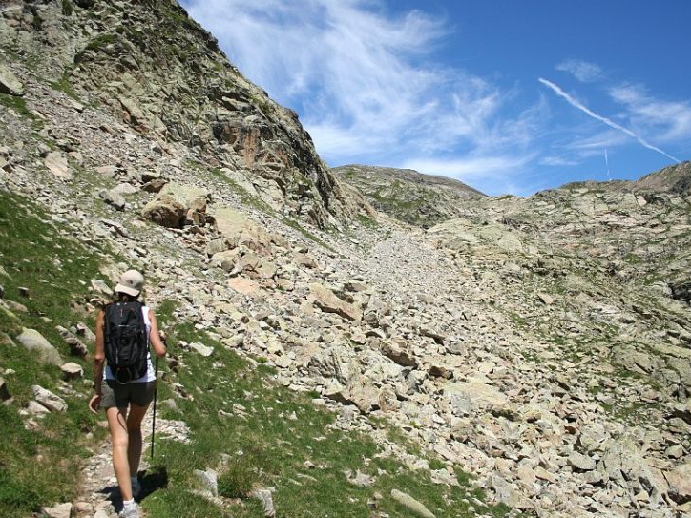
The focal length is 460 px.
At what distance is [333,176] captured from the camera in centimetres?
7218

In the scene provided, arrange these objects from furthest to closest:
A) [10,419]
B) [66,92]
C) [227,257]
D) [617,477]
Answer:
[66,92]
[227,257]
[617,477]
[10,419]

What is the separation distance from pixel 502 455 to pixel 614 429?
424 inches

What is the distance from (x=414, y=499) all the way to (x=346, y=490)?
305 centimetres

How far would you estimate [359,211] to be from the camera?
7411cm

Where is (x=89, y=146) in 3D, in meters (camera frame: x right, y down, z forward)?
(-19.26, -8.47, 34.71)

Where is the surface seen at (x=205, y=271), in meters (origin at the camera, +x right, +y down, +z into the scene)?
(-8.53, 0.76, 28.16)

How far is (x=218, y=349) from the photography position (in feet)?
68.5

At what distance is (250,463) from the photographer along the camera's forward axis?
42.2ft

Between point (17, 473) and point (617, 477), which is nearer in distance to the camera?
point (17, 473)

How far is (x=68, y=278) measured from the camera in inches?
734

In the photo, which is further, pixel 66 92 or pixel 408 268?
pixel 408 268

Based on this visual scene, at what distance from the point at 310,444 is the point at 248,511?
757cm

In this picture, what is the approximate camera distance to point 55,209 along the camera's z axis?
2501 centimetres

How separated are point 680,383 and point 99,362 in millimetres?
40918

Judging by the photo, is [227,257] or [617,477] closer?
[617,477]

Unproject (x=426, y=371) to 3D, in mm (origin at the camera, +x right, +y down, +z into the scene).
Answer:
(4841, 6743, 27498)

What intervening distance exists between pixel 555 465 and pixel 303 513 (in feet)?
57.3

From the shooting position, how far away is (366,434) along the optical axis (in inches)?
794

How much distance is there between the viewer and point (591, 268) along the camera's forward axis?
59.8m

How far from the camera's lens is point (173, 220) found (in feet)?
104

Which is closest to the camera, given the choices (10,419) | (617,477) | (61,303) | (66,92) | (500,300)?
(10,419)

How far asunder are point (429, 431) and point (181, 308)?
13541mm
